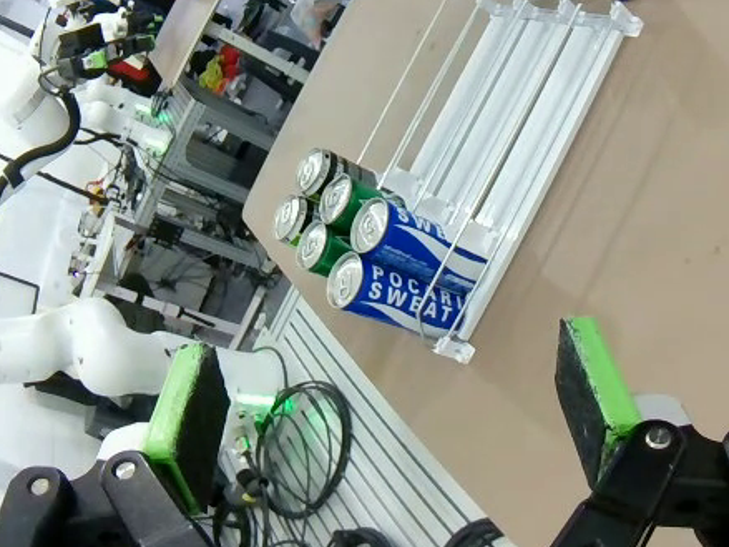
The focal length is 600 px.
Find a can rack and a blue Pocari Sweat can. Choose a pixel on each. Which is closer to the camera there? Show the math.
Can rack: pixel (502, 128), depth ≈ 65.1 cm
Blue Pocari Sweat can: pixel (366, 288), depth ≈ 51.1 cm
Compare the depths: 51.1 < 65.1
Closer: blue Pocari Sweat can
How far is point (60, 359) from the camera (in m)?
0.839
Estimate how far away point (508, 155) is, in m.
0.628
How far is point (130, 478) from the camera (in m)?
0.092
